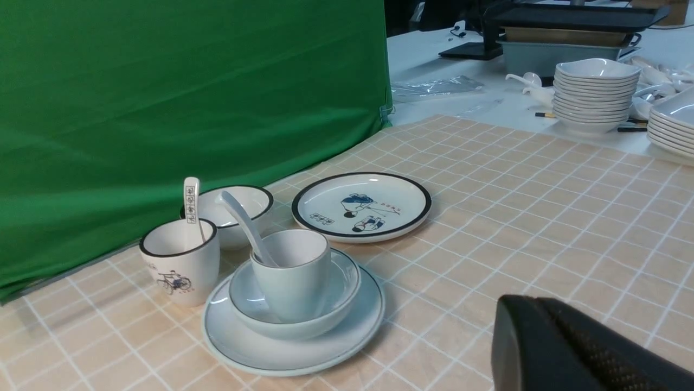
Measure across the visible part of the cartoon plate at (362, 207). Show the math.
Real size ≈ 18.5 cm
Opposite edges: (291, 207), (430, 207)
Size in the image = 430 - 291 = 139 px
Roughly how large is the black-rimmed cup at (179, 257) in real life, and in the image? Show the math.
Real size ≈ 9.1 cm
Opposite edges: (178, 220), (181, 305)
Size in the image = sqrt((181 - 178)^2 + (305 - 220)^2) = 85 px
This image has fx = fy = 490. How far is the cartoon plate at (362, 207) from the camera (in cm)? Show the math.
Depth = focal length * real size / size in the image = 490 * 18.5 / 139 = 65.2 cm
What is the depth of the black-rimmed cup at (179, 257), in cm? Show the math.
Depth = focal length * real size / size in the image = 490 * 9.1 / 85 = 52.5 cm
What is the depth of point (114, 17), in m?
0.574
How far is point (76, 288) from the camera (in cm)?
56.3
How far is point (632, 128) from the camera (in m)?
0.902
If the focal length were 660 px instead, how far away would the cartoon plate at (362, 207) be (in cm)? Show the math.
Depth = focal length * real size / size in the image = 660 * 18.5 / 139 = 87.8 cm
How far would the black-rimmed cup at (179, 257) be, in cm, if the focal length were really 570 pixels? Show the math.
Depth = focal length * real size / size in the image = 570 * 9.1 / 85 = 61.0 cm
